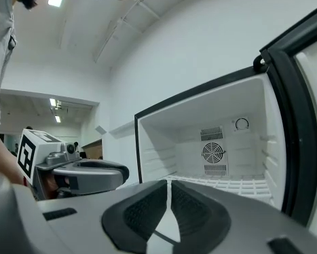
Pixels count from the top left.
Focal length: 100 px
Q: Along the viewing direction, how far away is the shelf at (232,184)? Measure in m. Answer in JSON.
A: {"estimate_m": 0.222}
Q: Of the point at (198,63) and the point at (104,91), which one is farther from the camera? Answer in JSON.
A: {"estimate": "point at (104,91)"}
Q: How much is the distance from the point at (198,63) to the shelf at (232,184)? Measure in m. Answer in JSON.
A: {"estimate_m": 0.980}
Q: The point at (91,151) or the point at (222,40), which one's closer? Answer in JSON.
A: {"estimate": "point at (222,40)"}
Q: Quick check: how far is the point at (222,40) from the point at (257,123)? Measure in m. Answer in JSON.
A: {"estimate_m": 0.910}
